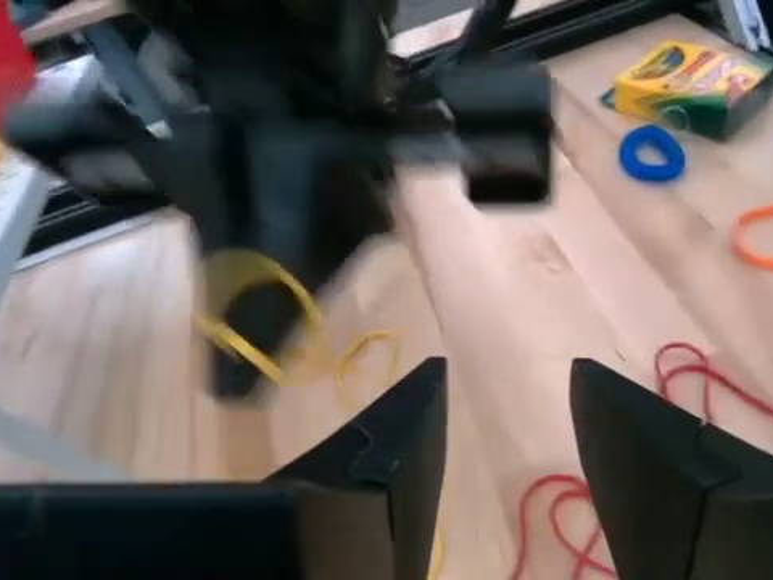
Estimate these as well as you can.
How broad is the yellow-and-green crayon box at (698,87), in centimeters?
10.5 centimeters
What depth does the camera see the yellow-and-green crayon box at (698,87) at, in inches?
Looks like 15.1 inches.
